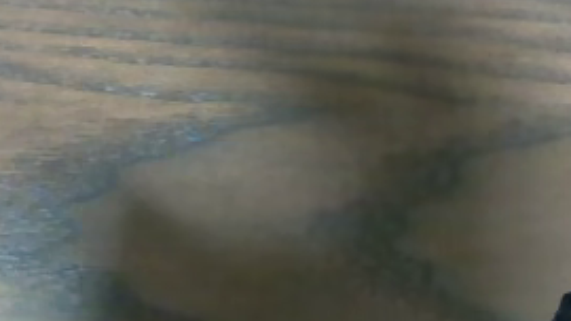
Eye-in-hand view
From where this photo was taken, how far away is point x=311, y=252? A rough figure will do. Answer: About 0.18 m.
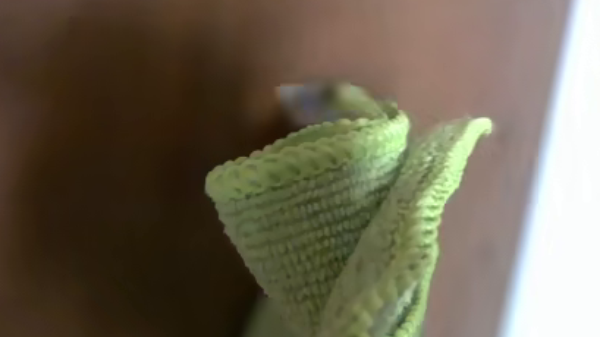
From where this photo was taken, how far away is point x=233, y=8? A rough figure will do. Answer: About 0.15 m.
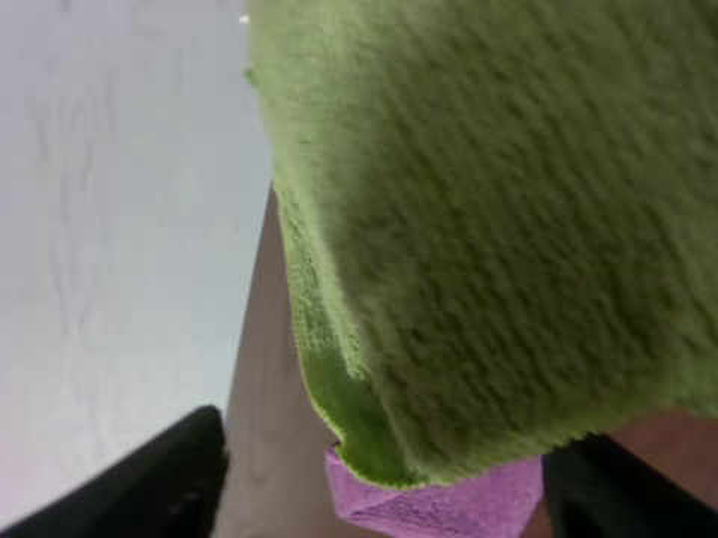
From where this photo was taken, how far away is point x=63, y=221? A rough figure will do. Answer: About 0.39 m.
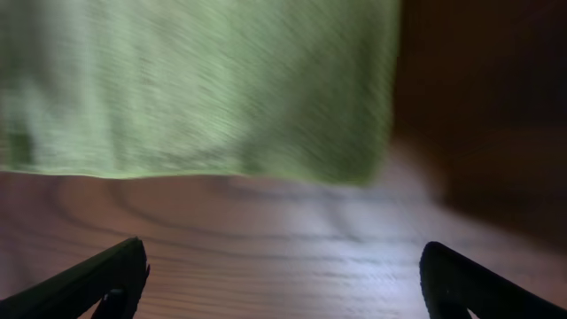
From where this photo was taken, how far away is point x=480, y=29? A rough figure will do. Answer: About 0.09 m.
